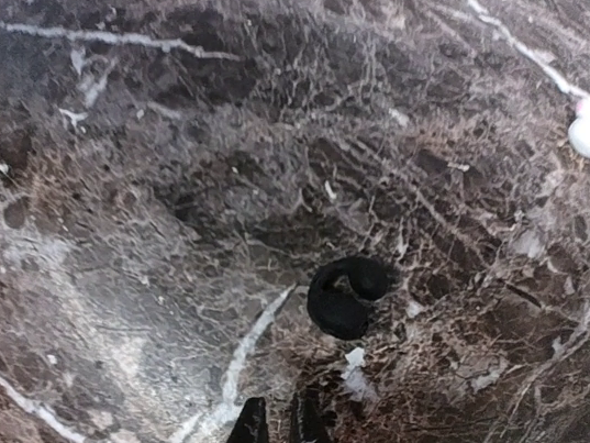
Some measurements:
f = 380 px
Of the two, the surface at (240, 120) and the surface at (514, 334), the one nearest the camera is the surface at (514, 334).
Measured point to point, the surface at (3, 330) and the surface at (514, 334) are 8.0 inches apart.
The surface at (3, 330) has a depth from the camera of 4.8 inches.
